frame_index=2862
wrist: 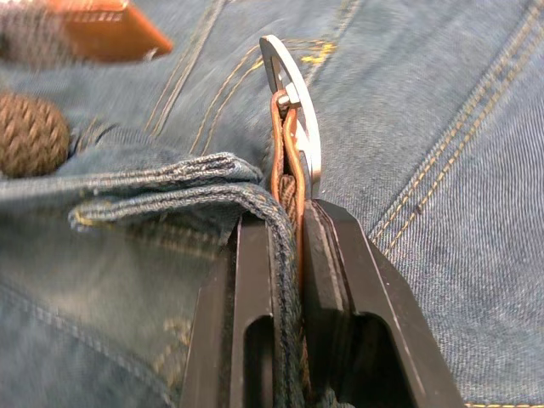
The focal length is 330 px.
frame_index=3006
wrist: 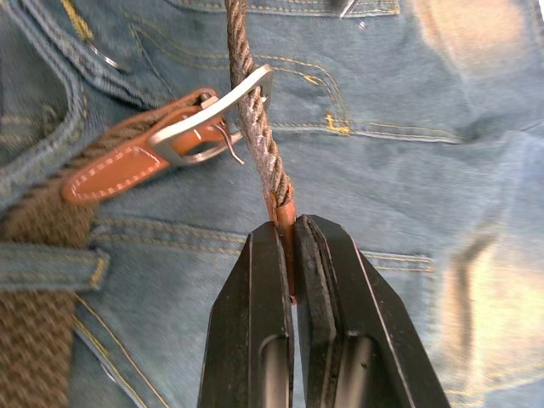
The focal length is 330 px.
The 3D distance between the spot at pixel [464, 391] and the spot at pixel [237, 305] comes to 9.6 inches.
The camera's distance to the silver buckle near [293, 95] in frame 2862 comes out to 3.9 inches.
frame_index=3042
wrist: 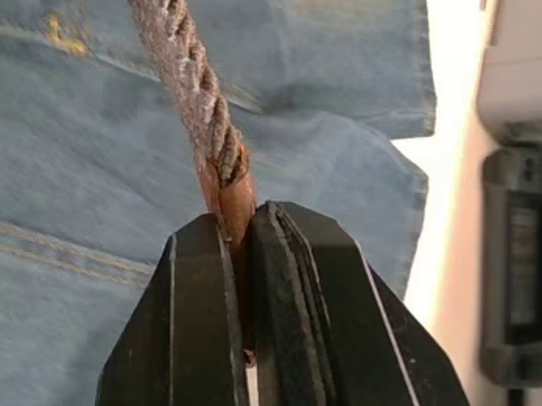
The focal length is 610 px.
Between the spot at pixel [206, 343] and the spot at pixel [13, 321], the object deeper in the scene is the spot at pixel [13, 321].
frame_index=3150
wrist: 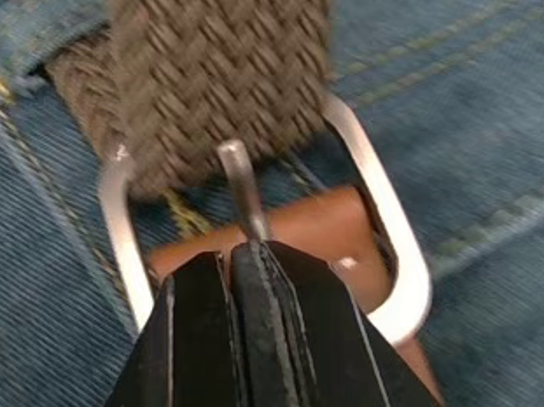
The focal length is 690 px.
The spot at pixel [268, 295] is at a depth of 2.9 inches.
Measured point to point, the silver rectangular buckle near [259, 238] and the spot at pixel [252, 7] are 1.2 inches apart.
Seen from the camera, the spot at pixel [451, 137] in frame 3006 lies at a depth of 10.0 inches.
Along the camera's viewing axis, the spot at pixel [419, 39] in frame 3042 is 18.2 inches out.
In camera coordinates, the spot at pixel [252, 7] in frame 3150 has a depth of 3.5 inches.
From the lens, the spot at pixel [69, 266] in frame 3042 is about 9.2 inches away.
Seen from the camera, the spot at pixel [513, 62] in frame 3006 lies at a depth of 12.7 inches.
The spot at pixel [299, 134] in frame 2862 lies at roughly 4.0 inches from the camera.
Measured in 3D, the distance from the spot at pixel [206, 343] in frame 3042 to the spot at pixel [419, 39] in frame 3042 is 17.2 inches.
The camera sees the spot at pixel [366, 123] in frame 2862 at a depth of 5.9 inches.
